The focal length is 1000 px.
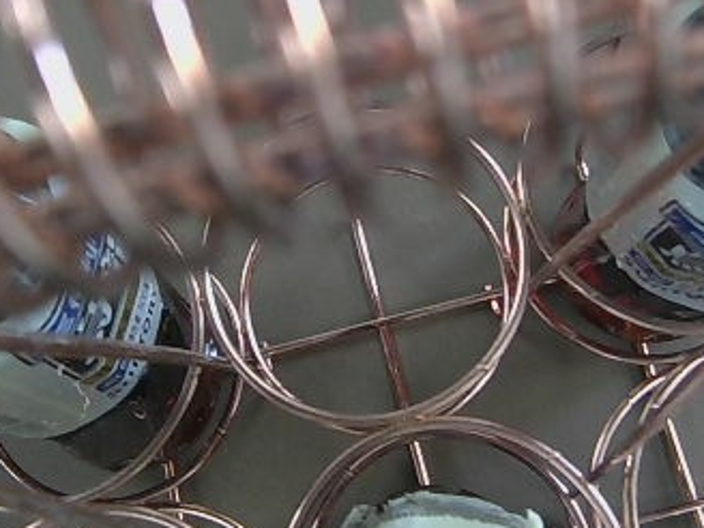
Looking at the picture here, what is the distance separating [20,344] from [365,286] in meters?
0.181

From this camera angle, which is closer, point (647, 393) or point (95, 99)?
point (647, 393)

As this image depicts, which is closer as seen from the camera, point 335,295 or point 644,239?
point 644,239

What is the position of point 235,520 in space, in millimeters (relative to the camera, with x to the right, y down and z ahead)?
(-42, 93, 366)

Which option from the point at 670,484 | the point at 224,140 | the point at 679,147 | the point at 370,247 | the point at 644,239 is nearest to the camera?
the point at 224,140

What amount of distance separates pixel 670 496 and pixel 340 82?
0.309m

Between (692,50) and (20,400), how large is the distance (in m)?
0.186

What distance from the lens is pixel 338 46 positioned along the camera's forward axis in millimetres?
93

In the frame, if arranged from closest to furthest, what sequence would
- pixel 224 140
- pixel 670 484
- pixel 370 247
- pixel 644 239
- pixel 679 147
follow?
pixel 224 140 → pixel 679 147 → pixel 644 239 → pixel 670 484 → pixel 370 247

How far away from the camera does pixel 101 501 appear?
1.208 ft

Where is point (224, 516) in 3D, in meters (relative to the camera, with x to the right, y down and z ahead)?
(-0.046, 0.091, 0.365)

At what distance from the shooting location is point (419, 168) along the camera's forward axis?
15.17 inches

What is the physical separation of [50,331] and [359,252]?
0.551 feet

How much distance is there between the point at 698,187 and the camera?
20.2 cm

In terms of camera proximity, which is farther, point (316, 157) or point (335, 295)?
point (335, 295)

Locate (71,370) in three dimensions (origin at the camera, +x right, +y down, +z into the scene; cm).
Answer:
(-6.8, 2.6, 24.2)

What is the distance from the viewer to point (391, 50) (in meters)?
0.091

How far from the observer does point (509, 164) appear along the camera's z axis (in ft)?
1.272

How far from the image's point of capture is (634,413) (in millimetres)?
364

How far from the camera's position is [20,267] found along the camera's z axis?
0.099m

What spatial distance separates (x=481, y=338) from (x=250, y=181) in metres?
0.290

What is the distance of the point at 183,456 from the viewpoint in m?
0.372

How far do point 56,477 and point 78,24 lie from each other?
184mm
